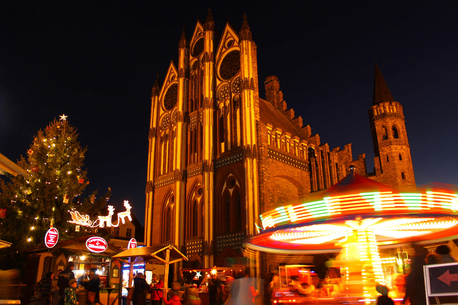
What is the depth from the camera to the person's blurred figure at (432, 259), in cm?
719.9
